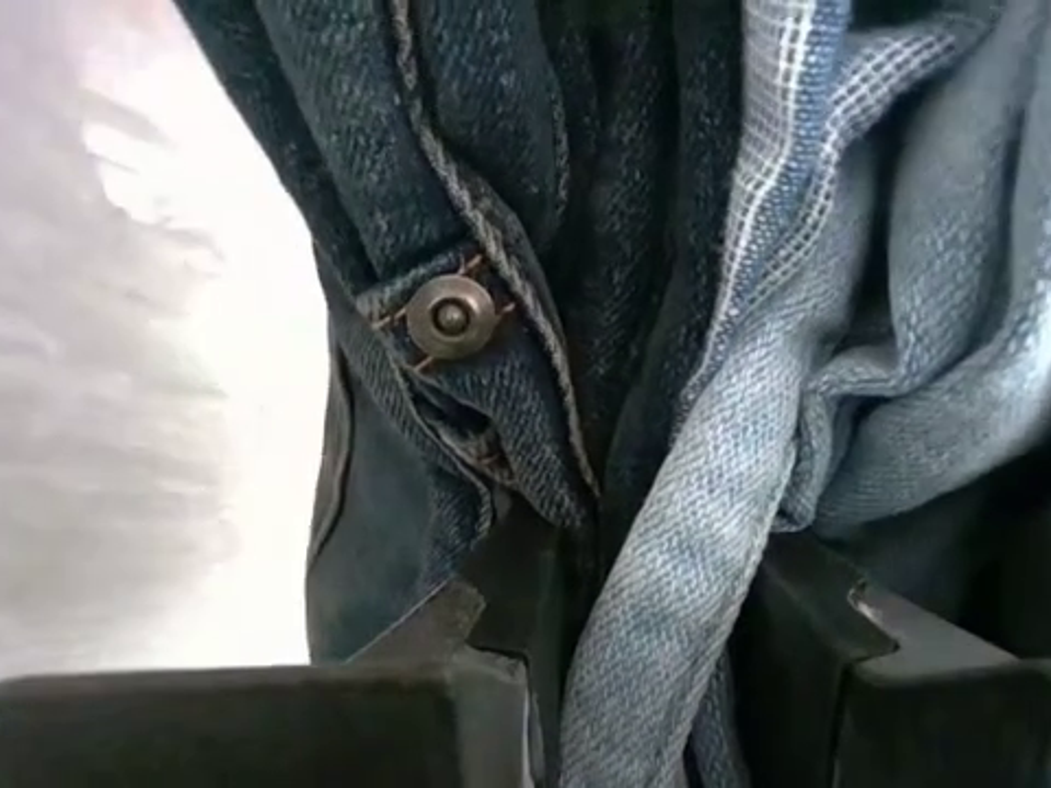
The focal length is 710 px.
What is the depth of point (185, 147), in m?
0.26
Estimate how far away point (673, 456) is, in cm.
8.1
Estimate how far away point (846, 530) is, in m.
0.10
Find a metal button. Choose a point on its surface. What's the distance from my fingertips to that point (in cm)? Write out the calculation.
Where the fingertips would meet: at (641, 524), depth ≈ 11.0 cm
Metal button: at (449, 314), depth ≈ 8.7 cm
Forward = object depth - fingertip depth = 8.7 - 11.0 = -2.3 cm
Right of the fingertips ≈ -2.5 cm
Down from the fingertips ≈ -3.0 cm
Straight-line distance = √(forward² + right² + down²) = √((-2.3)² + (-2.5)² + (-3.0)²) = 4.5 cm
